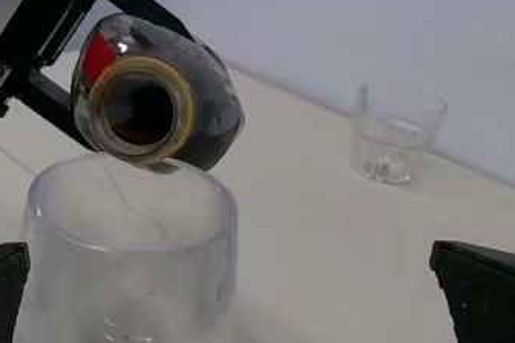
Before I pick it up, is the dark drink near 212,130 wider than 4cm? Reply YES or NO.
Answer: YES
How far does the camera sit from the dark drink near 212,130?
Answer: ~17.7cm
